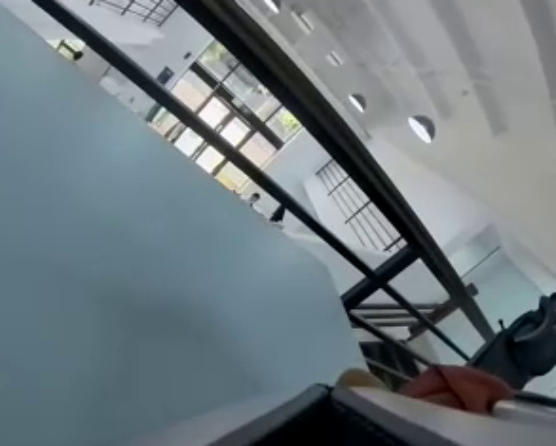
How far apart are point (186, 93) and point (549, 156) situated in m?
8.027

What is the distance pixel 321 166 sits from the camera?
25.452 feet

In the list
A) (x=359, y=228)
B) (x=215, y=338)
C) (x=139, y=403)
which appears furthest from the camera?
(x=359, y=228)

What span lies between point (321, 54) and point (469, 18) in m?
3.699

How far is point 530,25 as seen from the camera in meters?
2.092

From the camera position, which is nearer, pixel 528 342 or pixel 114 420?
pixel 114 420

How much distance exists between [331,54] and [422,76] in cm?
223.4

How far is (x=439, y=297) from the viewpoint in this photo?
348.5 centimetres

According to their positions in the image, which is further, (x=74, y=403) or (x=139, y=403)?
(x=139, y=403)

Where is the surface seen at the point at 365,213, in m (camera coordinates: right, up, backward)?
(1.871, 0.222, -5.987)

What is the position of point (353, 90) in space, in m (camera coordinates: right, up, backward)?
(1.869, 3.450, -6.903)

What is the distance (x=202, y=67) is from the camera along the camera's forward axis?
22.898 ft

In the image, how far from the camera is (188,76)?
7.037 metres

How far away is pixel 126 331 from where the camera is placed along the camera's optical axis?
0.694ft

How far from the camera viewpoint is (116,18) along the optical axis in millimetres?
4139

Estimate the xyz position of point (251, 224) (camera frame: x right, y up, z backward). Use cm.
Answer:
(-5.1, -0.3, -54.8)

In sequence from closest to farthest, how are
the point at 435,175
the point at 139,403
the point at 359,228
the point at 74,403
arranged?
1. the point at 74,403
2. the point at 139,403
3. the point at 435,175
4. the point at 359,228

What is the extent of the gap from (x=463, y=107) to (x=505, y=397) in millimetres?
5924

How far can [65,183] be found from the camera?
267 mm

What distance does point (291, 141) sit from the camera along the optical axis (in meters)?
7.538

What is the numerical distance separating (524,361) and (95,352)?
97.4 cm

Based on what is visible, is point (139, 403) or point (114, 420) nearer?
point (114, 420)

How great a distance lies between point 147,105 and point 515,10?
7705mm
